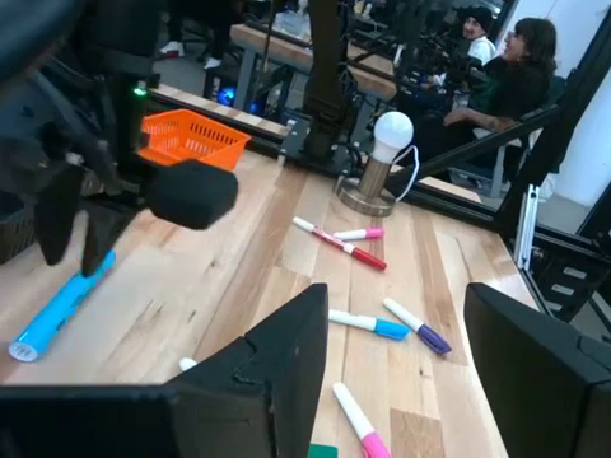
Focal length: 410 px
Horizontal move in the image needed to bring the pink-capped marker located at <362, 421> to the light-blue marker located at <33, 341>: left.
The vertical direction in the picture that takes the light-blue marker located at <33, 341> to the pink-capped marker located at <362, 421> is down.
